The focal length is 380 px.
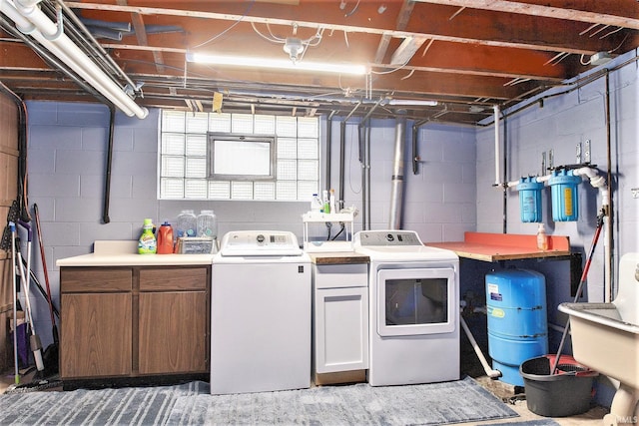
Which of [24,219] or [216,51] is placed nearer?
[216,51]

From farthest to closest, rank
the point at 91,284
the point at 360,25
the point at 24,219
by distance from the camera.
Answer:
the point at 24,219, the point at 91,284, the point at 360,25

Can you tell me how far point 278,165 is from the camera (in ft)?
12.1

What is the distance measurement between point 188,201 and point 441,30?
2471mm

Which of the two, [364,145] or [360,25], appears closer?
[360,25]

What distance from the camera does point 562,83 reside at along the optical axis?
289 centimetres

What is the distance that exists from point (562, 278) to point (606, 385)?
31.1 inches

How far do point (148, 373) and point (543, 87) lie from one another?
3693 millimetres

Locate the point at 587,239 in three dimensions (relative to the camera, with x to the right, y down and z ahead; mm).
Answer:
(1895, 191, 2693)

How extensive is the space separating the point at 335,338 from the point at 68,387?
75.9 inches

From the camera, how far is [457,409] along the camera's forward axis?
2.44 metres

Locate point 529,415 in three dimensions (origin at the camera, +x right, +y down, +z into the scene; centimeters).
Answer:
(131, 126, 238)

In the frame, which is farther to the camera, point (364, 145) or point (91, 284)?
point (364, 145)

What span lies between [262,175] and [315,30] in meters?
1.54

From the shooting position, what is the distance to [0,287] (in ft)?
9.73

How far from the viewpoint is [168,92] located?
3.21 metres

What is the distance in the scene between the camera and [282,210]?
3615 millimetres

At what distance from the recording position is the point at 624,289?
2.21m

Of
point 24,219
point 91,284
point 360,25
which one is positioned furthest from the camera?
point 24,219

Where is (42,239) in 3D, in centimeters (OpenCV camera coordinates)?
(-236, 23, 324)

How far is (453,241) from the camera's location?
3896 millimetres

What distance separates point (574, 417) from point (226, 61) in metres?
3.05

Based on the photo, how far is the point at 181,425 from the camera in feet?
7.35
